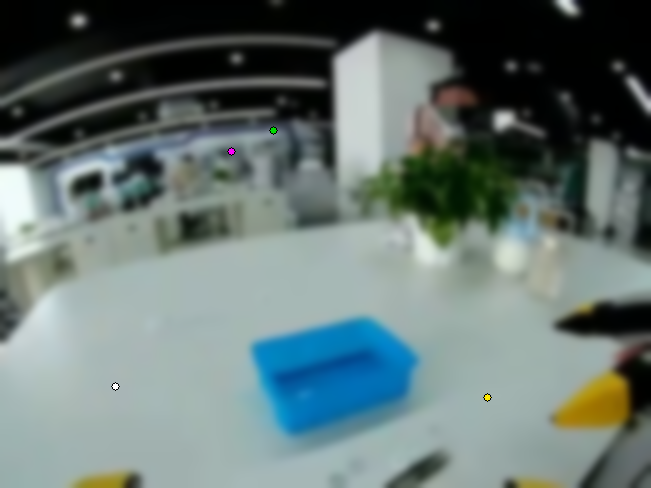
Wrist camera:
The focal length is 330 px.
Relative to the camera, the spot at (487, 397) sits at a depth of 34 centimeters.
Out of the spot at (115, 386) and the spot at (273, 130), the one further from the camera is the spot at (273, 130).
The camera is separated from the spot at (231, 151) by 513 centimeters.
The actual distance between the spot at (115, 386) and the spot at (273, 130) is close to 541 centimeters.
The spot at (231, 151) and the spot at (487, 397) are 540 centimeters apart.
